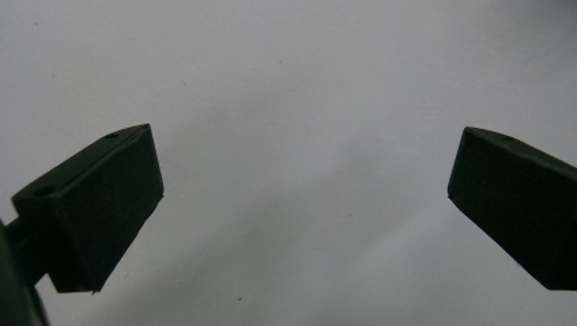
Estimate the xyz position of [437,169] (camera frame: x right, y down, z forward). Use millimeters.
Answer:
(81, 4, 159)

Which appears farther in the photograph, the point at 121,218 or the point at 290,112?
the point at 290,112

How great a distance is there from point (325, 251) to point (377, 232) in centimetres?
2.7

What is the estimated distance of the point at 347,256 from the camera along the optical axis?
0.447 feet

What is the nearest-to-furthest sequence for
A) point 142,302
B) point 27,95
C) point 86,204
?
1. point 86,204
2. point 142,302
3. point 27,95

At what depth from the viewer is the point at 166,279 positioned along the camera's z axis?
128mm

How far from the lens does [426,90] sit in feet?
0.60

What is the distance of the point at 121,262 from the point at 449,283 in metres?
0.15

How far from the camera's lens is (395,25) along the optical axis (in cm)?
20.8

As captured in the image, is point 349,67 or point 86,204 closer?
point 86,204

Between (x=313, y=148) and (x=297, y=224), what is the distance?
0.04m

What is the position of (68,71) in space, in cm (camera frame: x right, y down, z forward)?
(-13.1, -5.5, 17.5)

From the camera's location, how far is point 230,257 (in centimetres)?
13.3

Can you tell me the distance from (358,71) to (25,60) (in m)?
0.20

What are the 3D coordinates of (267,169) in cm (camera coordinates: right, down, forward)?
(-1.0, 0.4, 15.4)

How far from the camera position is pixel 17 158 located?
148mm

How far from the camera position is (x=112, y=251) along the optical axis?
6.8 cm

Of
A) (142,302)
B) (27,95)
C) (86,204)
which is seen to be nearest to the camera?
(86,204)

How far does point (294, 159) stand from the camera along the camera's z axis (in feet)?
0.52

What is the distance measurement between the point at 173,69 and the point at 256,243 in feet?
0.39

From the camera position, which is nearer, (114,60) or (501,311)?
(501,311)

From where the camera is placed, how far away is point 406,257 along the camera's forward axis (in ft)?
0.45

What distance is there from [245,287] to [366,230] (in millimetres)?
62
